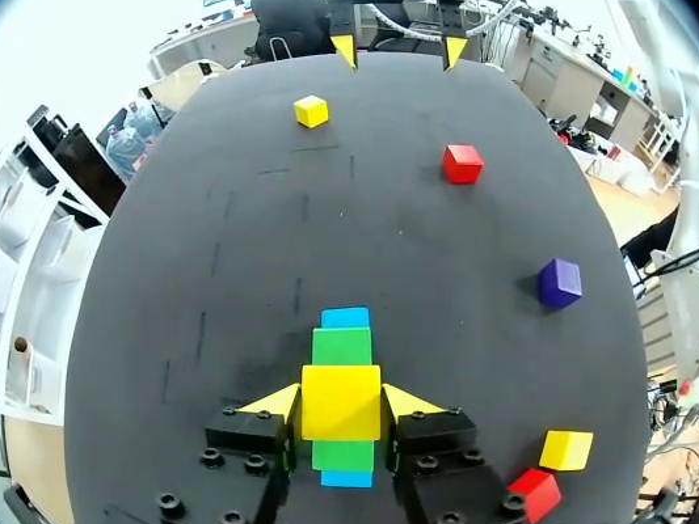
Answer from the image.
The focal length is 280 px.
which is deeper the surface at [369, 480] or the yellow cube at [341, 397]
A: the surface at [369, 480] B: the yellow cube at [341, 397]

A

What's the depth of the surface at [363, 140] in this frame?
A: 17 centimeters B: 31 centimeters

B

What depth does the camera see the surface at [370, 47] at?
A: 146 centimeters B: 102 centimeters C: 209 centimeters

A

Pick the nearer of the surface at [276, 300] and the surface at [227, 79].
A: the surface at [227, 79] B: the surface at [276, 300]

B

Which is more close to camera, the surface at [428, 198] or the surface at [295, 305]?
A: the surface at [295, 305] B: the surface at [428, 198]

A

dist the yellow cube at [341, 397] to the surface at [370, 47]?
A: 145 centimeters B: 205 centimeters C: 411 centimeters D: 290 centimeters

B

Quick check: how far is the surface at [369, 480] from the surface at [428, 198]?
A: 16 centimeters B: 24 centimeters

B

